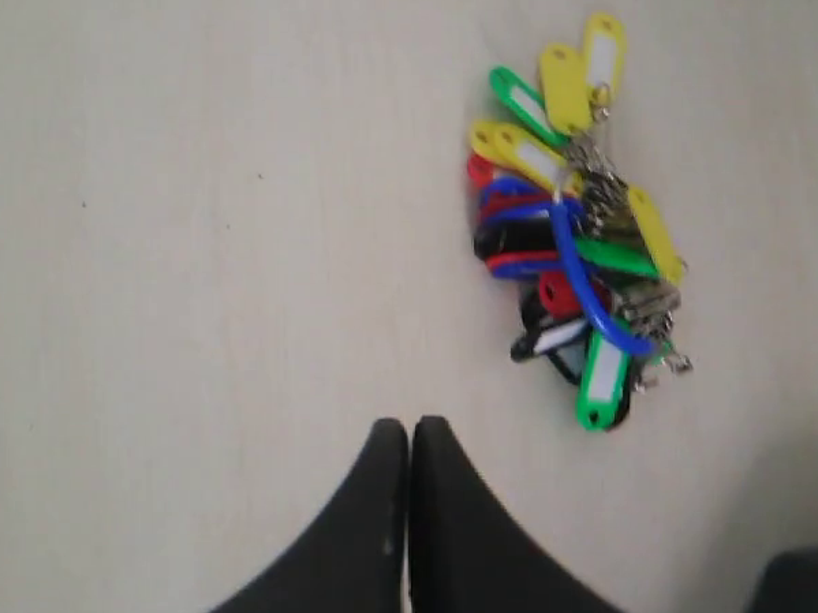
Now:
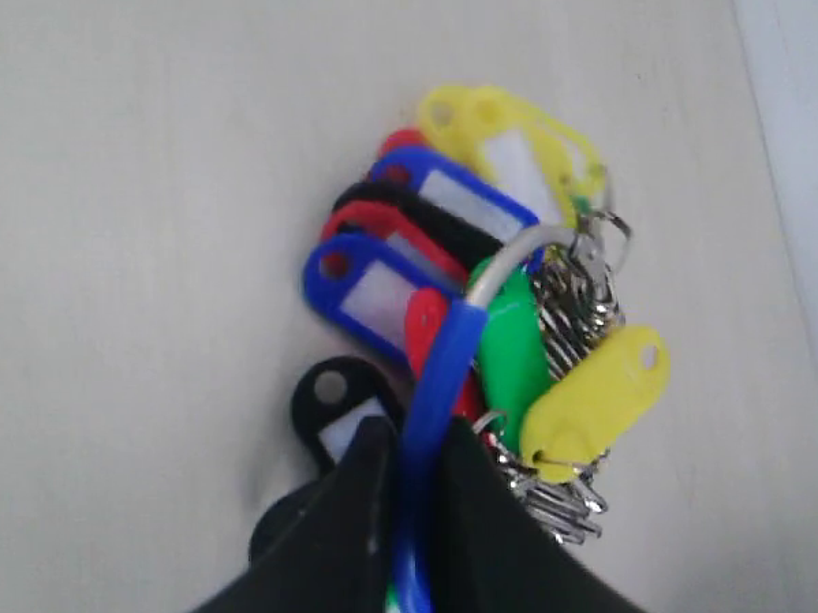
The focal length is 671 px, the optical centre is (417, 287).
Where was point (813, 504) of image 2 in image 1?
out of view
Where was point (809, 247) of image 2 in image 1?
out of view
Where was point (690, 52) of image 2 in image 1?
[817, 93]
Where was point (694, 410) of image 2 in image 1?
[796, 335]
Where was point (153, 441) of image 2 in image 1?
[494, 307]
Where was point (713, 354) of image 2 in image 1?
[816, 302]
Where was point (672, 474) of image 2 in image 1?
[774, 372]
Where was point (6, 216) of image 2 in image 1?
[443, 211]
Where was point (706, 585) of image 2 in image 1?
[794, 442]
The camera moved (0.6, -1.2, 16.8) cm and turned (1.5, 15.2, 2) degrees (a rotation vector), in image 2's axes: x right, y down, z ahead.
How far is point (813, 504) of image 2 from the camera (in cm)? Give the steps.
Match in image 1: out of view, so can't triangulate
Depth ≈ 27.1 cm
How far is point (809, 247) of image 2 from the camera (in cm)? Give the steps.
Match in image 1: out of view, so can't triangulate
Depth ≈ 29.8 cm
